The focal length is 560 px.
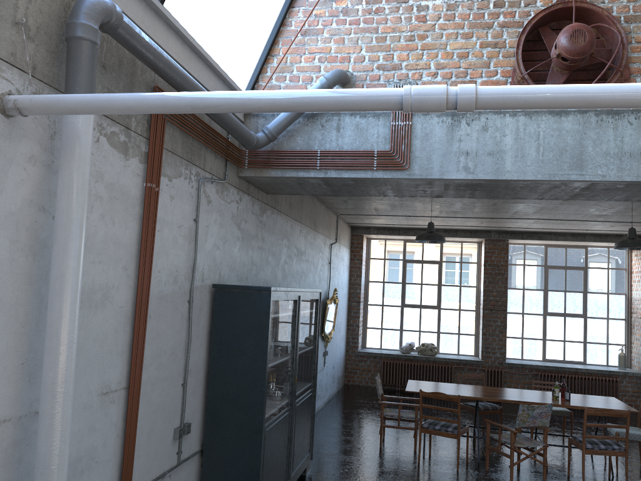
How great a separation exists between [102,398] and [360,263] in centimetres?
1058

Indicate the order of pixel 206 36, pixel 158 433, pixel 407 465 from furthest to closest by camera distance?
1. pixel 407 465
2. pixel 206 36
3. pixel 158 433

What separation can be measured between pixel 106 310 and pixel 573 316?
12506mm

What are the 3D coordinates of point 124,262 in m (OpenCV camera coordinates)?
(-1.32, 0.15, 3.74)

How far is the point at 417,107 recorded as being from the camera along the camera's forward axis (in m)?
2.25

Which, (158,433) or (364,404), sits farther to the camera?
(364,404)

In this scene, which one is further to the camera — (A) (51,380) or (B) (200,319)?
(B) (200,319)

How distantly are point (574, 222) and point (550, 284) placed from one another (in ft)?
9.67

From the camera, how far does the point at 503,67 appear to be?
215 inches

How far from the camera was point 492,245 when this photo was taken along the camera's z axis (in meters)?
13.3

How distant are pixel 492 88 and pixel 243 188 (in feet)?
13.4

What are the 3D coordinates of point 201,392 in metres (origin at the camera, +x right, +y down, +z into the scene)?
(-1.09, 1.39, 5.07)

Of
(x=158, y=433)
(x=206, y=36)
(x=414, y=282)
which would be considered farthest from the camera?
(x=414, y=282)

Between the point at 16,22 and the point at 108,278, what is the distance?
5.13 feet

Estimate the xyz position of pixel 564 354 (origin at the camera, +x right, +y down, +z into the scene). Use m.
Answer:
(5.91, 2.76, 13.41)

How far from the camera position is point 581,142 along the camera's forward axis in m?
5.14

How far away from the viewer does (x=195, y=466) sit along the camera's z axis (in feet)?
16.4

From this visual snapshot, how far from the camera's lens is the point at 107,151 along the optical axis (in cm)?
349

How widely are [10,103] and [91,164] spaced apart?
747 mm

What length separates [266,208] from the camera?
22.5 feet

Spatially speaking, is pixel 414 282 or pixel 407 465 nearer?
pixel 407 465

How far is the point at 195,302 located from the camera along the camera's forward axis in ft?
16.0

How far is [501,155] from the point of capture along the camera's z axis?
5.27 meters
